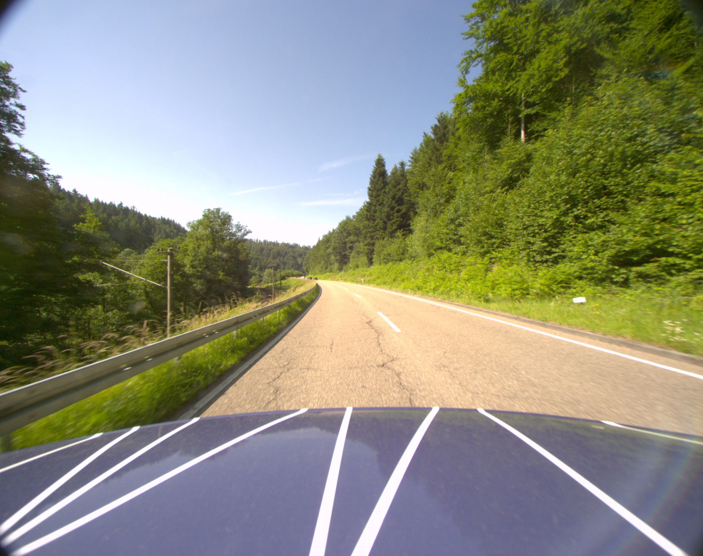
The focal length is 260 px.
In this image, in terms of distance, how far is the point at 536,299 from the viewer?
10.4m

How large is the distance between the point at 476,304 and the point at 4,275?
28981 mm

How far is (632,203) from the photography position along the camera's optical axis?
9.40 m

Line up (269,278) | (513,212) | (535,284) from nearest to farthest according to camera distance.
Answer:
(535,284)
(513,212)
(269,278)

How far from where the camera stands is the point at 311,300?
18401mm

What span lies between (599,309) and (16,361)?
31632mm

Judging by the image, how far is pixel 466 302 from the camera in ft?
38.8

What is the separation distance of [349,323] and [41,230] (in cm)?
2824

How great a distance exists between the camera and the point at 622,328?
5724 mm

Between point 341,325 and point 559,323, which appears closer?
point 559,323

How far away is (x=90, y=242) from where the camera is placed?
23493 mm

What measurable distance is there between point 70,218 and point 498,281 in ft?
112

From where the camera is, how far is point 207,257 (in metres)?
66.0

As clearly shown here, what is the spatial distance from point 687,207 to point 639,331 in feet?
18.7

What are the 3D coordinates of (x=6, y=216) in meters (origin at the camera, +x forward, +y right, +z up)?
(17.53, -23.77, 4.22)

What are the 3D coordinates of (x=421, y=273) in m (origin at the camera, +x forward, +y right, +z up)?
(24.16, 6.59, 0.38)

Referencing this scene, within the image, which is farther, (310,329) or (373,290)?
(373,290)

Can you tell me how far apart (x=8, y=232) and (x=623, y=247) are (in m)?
35.9

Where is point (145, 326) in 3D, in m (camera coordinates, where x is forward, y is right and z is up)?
(33.67, -27.36, -6.47)

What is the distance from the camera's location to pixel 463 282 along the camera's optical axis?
1696 cm

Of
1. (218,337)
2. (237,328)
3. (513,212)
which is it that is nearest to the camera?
(218,337)

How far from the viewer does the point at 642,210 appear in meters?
7.66
